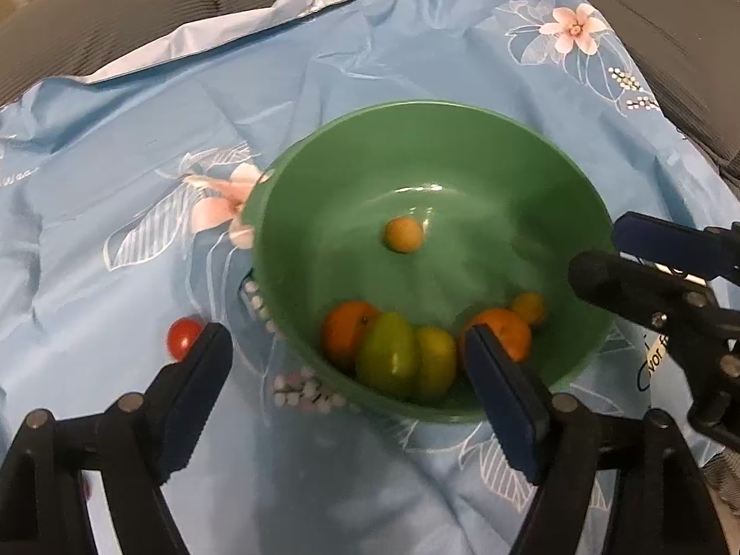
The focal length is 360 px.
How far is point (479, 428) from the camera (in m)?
0.183
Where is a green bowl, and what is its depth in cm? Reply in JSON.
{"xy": [291, 201], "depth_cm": 21.7}
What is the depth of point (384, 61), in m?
0.429
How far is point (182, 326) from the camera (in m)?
0.203
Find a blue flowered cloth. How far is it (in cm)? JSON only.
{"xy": [84, 201], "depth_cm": 29.7}
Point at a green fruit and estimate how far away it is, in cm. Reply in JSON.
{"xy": [386, 347], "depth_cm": 16.6}
